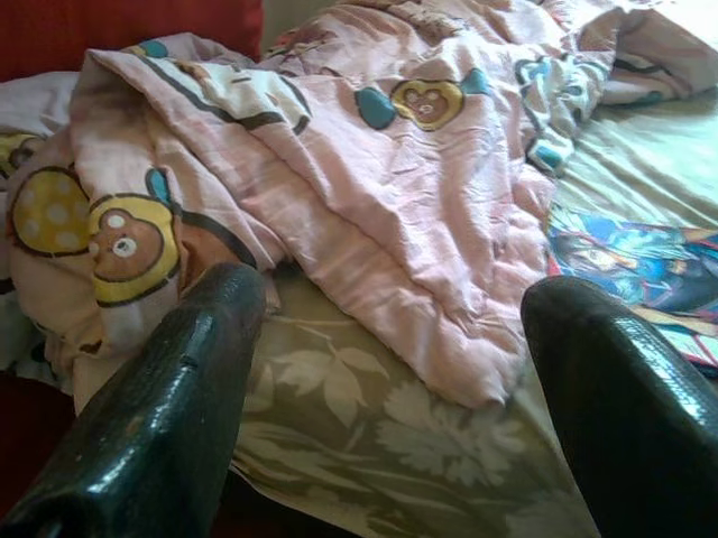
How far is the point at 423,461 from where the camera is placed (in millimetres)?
365

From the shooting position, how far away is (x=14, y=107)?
0.408 meters

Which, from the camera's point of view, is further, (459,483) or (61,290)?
(459,483)

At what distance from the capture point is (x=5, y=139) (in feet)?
1.264

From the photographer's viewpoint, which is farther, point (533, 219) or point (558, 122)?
point (558, 122)

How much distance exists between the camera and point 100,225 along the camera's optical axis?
0.305m

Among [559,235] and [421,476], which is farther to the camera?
[559,235]

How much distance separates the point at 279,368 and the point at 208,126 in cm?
20.6

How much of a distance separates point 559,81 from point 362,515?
1.768ft

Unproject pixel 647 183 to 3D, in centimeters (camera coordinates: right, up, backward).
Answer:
(31.8, 9.7, -50.2)

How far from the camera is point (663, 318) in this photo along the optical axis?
357 millimetres

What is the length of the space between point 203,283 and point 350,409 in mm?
287

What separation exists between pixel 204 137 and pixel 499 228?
26.3cm

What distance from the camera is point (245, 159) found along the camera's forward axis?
375 mm

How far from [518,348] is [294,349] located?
17.2cm

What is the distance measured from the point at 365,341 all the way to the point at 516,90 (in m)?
0.376

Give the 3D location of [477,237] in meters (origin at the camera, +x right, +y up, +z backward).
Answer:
(0.099, 0.028, -0.392)

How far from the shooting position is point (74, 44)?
482mm

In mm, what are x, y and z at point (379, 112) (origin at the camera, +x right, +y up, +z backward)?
(18, 169, -488)

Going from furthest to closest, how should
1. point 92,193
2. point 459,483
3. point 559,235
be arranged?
point 559,235 → point 459,483 → point 92,193

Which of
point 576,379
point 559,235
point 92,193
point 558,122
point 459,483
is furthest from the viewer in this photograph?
point 558,122

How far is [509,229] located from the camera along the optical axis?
0.417 metres

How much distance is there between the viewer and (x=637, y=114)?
2.054 ft
